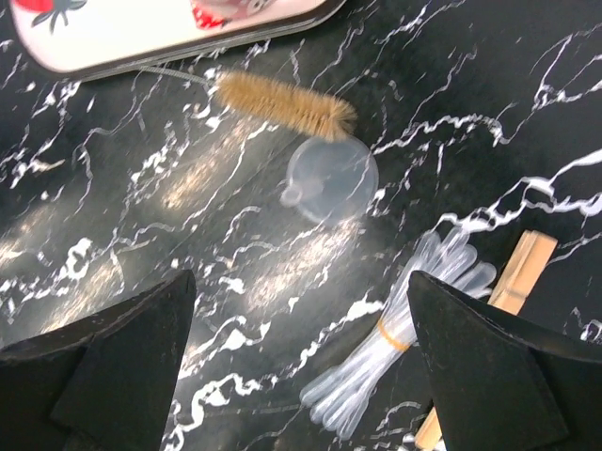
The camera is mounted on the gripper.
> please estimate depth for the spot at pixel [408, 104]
Around 23.5 cm.
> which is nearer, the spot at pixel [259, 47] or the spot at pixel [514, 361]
The closer one is the spot at pixel [514, 361].
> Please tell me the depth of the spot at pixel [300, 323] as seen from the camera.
It's 28.4 cm away.
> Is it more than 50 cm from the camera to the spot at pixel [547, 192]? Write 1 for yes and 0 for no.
0
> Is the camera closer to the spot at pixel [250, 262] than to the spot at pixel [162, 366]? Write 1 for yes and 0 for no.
0
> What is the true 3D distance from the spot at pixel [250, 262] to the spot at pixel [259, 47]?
Straight line: 15.4 cm.
